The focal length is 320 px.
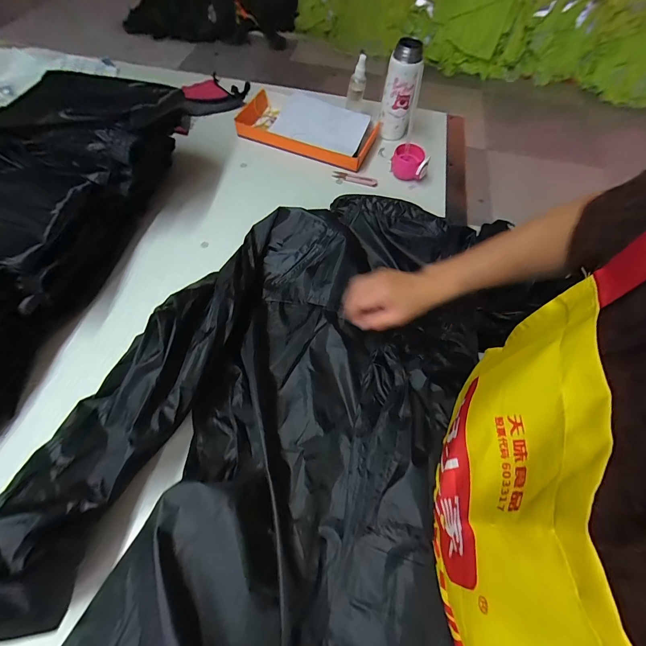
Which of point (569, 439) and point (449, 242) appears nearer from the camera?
point (569, 439)

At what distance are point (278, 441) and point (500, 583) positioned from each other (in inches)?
11.40

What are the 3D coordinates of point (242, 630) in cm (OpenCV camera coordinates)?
(-8.2, 31.5, 32.5)

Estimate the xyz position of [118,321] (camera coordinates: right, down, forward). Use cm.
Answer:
(-35.3, -0.3, 54.9)

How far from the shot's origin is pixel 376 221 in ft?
1.993

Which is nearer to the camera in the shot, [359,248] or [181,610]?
[181,610]

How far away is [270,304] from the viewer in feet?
1.800

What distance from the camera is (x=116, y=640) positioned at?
317mm

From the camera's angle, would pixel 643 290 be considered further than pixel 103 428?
No

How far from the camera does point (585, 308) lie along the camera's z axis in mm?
208

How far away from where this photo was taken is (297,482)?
1.333 ft

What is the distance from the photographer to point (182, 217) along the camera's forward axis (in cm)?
64.0

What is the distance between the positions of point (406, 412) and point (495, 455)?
0.207m

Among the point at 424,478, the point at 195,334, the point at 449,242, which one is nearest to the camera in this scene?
the point at 424,478

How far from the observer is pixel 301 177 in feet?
2.333

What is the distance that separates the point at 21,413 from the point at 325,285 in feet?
1.575

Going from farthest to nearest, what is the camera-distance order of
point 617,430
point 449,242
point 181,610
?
point 449,242 > point 181,610 > point 617,430

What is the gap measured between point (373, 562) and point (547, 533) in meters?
0.241

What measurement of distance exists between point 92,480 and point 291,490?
0.225m

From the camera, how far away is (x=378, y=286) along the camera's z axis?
0.426 meters

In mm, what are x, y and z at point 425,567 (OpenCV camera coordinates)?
(113, 268, 349)

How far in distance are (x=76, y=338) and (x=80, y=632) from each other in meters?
0.382

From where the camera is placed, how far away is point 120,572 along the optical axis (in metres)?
0.349
